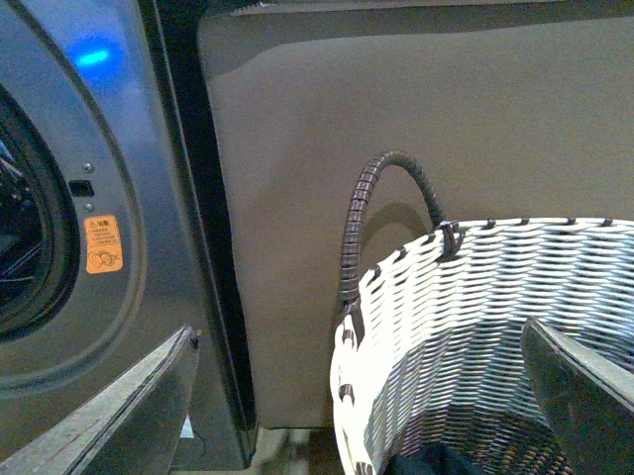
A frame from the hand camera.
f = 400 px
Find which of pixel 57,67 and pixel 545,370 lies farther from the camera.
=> pixel 57,67
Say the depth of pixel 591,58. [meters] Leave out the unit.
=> 0.301
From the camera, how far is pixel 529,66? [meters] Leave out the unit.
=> 0.304
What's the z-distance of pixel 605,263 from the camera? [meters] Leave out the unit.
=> 0.375
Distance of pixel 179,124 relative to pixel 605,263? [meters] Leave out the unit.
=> 0.413
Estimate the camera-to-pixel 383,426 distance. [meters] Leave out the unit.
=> 0.391
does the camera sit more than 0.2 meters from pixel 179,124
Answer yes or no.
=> yes
